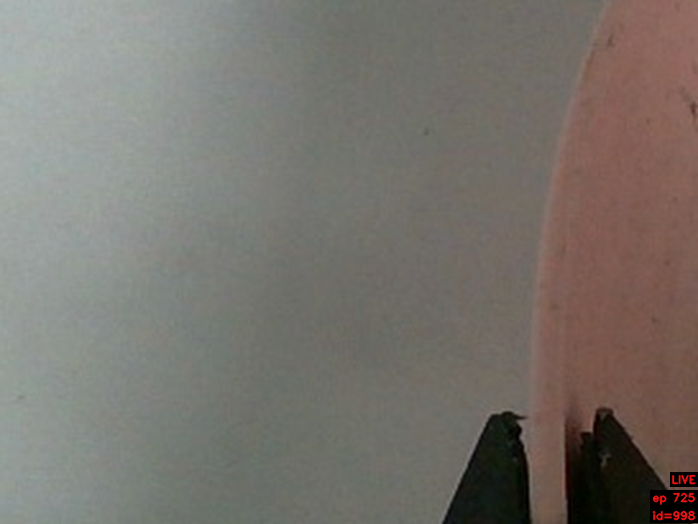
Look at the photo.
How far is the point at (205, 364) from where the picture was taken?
About 0.128 m.
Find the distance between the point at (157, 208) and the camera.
0.135 m, roughly.
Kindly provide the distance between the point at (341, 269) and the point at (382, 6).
roughly 0.039 m
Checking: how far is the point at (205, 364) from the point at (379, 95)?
It's about 0.042 m.
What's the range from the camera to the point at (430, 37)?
Roughly 0.140 m.
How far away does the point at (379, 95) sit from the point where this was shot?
It's 0.138 m away.
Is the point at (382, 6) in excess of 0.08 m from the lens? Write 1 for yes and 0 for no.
1
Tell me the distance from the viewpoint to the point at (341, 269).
0.131 m, roughly.
